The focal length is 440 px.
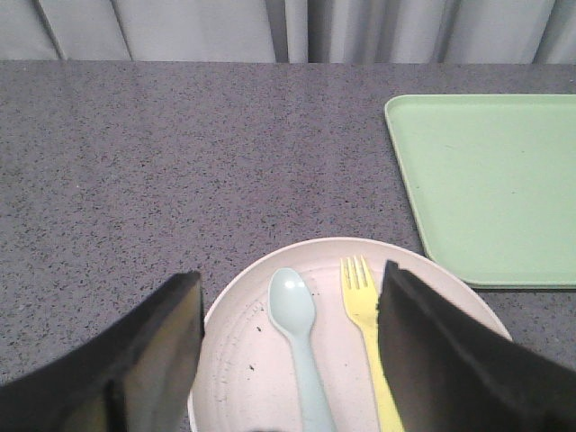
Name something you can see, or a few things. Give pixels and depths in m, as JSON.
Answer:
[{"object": "pale blue plastic spoon", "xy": [300, 346], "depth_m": 0.295}]

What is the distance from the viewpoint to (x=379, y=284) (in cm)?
32.9

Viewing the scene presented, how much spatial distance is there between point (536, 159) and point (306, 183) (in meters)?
0.23

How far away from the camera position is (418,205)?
1.297 ft

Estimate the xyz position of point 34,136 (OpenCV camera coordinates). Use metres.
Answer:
(-0.270, -0.063, 0.473)

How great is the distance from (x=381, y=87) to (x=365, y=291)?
12.30 inches

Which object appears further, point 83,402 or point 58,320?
point 58,320

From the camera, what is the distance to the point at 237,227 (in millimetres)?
381

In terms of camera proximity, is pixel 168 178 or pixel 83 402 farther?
pixel 168 178

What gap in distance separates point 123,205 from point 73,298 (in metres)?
0.10

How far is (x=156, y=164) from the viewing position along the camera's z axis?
44.2cm

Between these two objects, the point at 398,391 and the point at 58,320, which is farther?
the point at 58,320

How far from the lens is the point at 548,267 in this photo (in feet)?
1.13

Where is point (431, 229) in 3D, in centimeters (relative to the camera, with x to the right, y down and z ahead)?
(12.1, 2.8, 37.5)

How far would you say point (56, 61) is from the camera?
59.4 cm

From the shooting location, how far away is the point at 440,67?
59.1 centimetres

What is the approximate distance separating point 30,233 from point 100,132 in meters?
0.15

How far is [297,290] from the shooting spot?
12.63 inches
